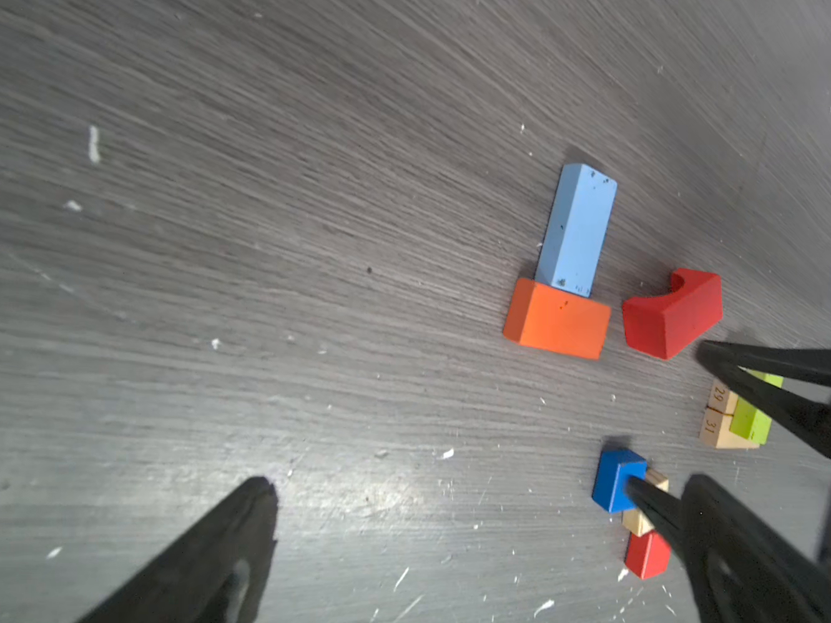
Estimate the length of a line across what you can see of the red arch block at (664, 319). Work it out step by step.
Real size ~ 7.0 cm
Edge pixels: (626, 343), (721, 285)
Size in pixels = sqrt((721 - 626)**2 + (343 - 285)**2) = 111 px
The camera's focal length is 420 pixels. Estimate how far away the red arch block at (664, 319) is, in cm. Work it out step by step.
Distance = focal length * real size / size in pixels = 420 * 7.0 / 111 = 26.5 cm
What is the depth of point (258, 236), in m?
0.15
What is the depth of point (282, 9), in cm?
14.6
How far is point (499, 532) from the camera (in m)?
0.23
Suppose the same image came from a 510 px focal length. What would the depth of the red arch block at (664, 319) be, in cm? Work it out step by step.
Distance = focal length * real size / size in pixels = 510 * 7.0 / 111 = 32.2 cm
